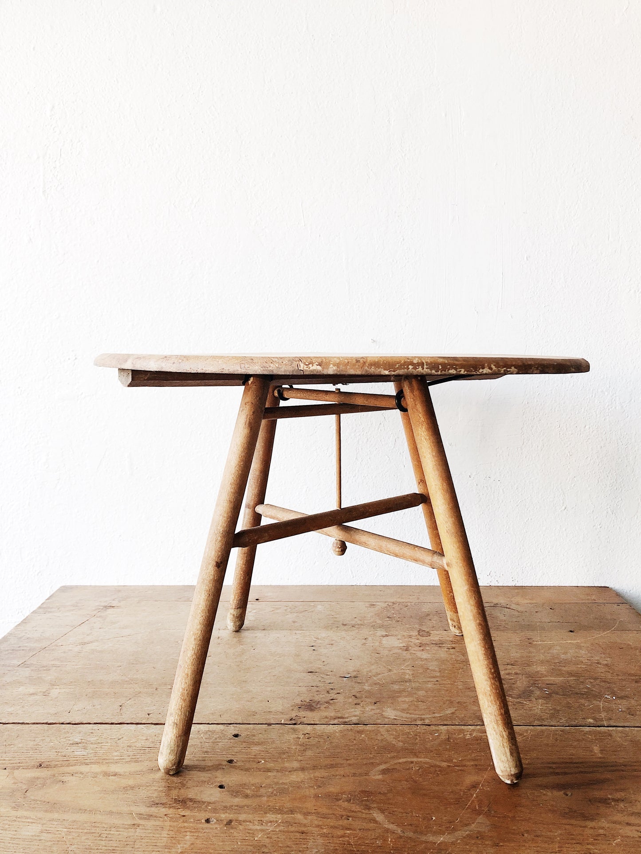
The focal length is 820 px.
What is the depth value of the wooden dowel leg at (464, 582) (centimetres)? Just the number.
85.2

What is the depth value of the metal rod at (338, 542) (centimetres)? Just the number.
114.4

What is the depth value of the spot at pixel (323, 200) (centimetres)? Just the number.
129.4

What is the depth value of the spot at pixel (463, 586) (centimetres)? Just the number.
85.2

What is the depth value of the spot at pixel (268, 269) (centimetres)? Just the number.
130.6

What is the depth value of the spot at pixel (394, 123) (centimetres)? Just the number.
127.8

